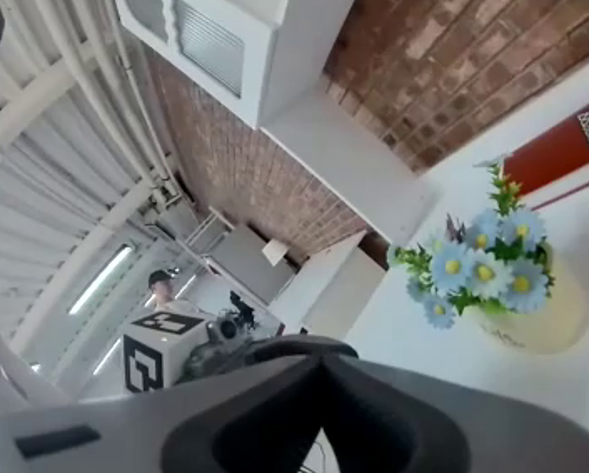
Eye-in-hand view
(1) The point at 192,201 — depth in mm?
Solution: 3991 millimeters.
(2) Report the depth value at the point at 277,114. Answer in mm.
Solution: 654 millimeters.
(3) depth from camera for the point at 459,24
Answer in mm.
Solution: 377 millimeters.
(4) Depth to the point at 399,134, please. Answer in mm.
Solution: 728 millimeters.
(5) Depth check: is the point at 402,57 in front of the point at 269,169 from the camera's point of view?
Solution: Yes.
